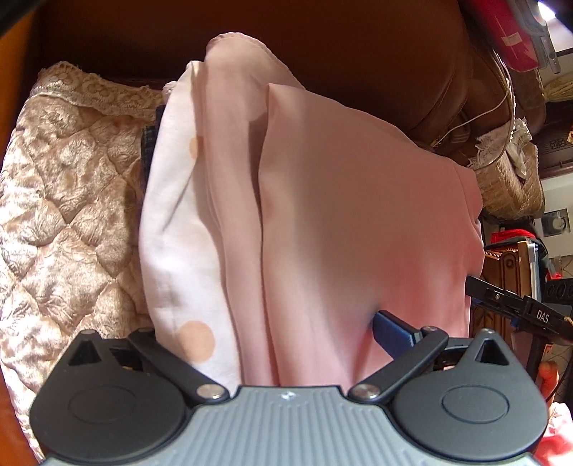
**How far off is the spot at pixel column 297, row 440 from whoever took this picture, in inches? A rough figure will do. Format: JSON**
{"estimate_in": 2}

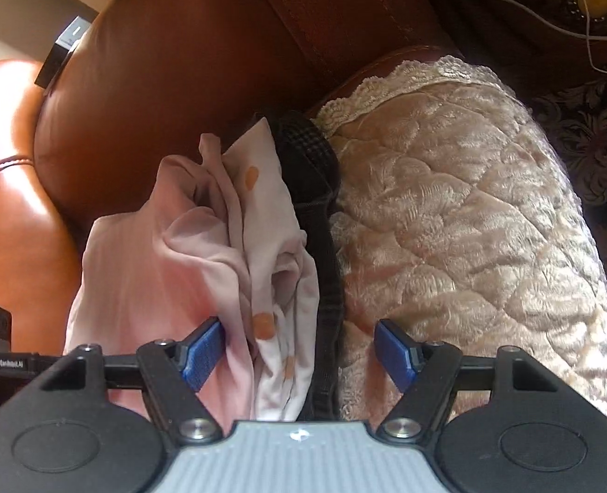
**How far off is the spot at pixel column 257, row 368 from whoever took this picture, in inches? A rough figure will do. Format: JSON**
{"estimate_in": 6}

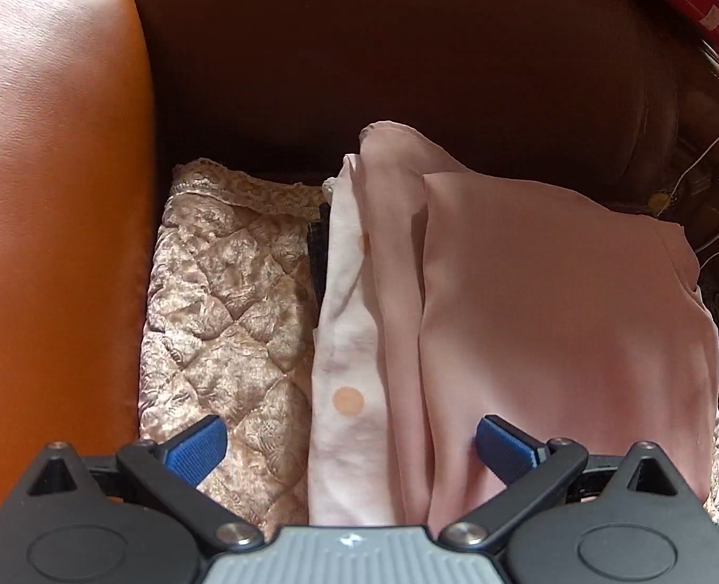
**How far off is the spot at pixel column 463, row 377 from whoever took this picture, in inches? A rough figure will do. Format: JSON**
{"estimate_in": 6}

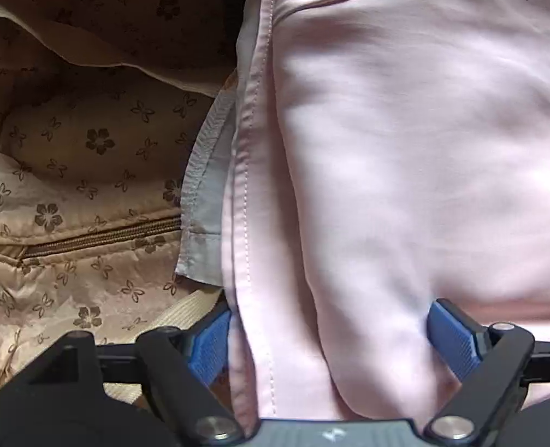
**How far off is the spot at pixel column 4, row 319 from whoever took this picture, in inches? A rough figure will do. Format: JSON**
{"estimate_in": 7}

